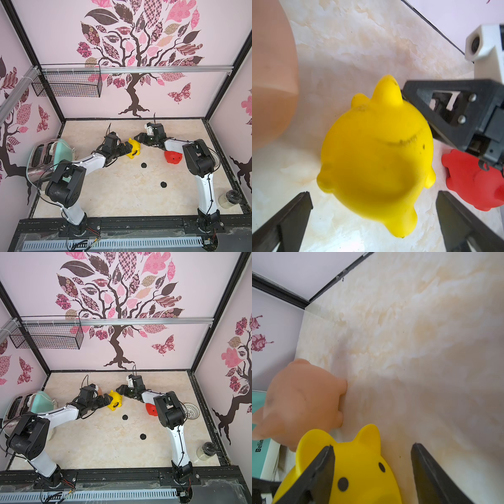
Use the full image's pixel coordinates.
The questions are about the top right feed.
how much left or right till im lined up with the red piggy bank at pixel (475, 185)
Round it.
=> 0.19 m right
Teleop check — nudging the hand 0.2 m forward, would it still be short of the red piggy bank at pixel (475, 185)?
=> nope
